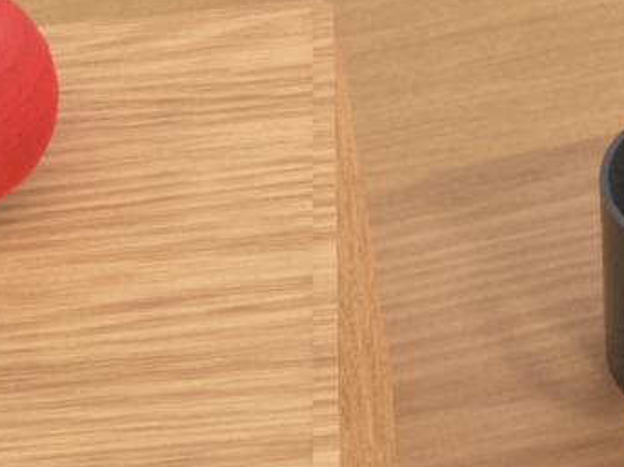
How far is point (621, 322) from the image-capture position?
25.92 inches

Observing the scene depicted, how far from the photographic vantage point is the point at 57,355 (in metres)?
0.49

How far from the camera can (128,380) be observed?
480 mm

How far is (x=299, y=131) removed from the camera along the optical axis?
543 mm

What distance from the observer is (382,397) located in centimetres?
64.2

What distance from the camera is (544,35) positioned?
2.23m

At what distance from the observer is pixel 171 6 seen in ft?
7.79

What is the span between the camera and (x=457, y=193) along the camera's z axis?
77.8cm
